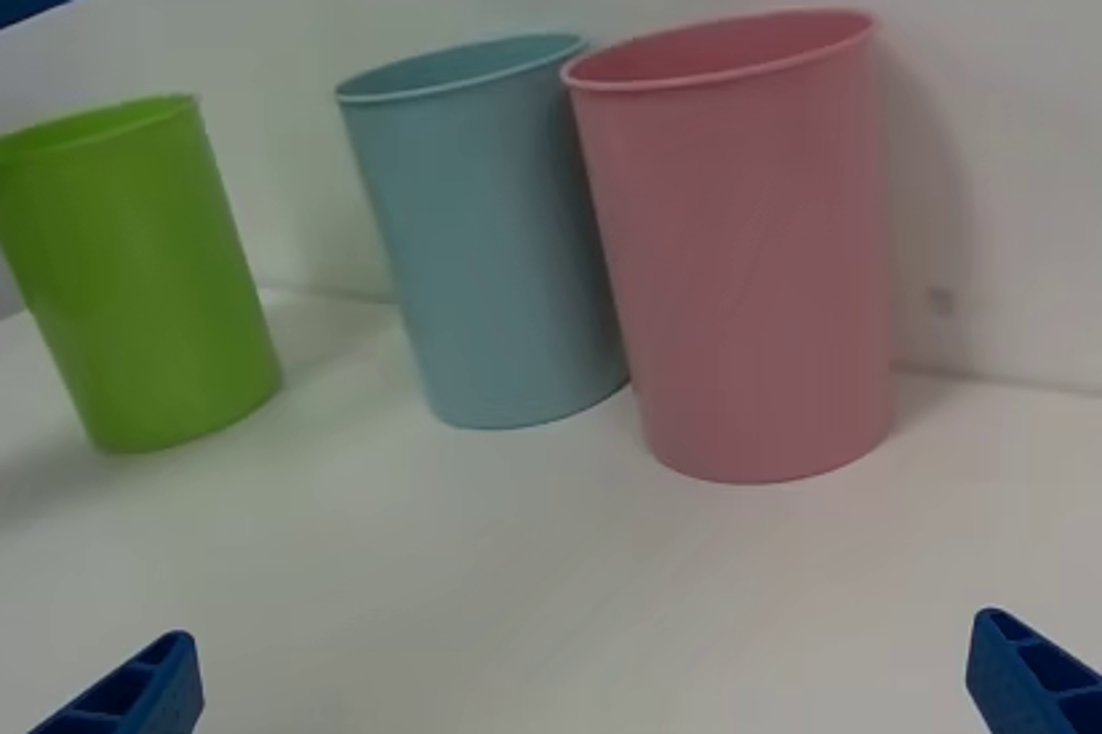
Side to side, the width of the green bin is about 0.15 meters.
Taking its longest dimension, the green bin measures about 0.26 meters.
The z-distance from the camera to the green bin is 0.68 meters.
